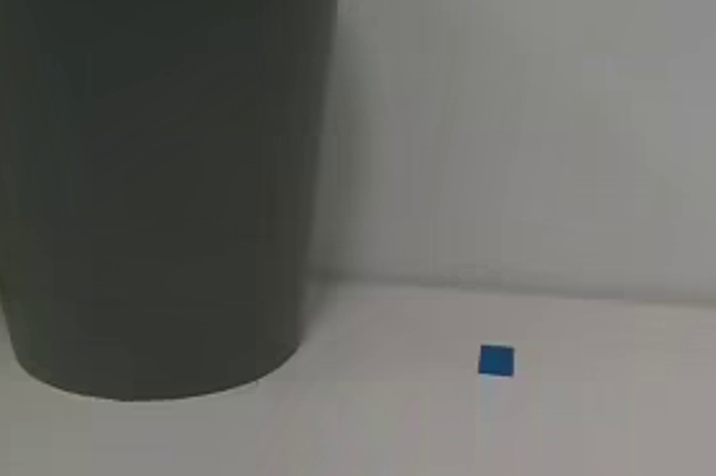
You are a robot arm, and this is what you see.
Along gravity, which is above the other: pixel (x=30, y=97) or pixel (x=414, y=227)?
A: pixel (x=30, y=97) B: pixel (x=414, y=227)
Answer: A
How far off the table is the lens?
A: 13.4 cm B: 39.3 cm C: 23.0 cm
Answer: C
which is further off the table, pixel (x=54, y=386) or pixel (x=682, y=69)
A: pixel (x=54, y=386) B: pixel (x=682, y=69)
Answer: B
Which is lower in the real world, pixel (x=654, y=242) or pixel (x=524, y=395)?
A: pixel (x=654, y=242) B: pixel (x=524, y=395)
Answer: B
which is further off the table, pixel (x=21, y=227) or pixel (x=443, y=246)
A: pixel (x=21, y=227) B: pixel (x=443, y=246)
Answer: A
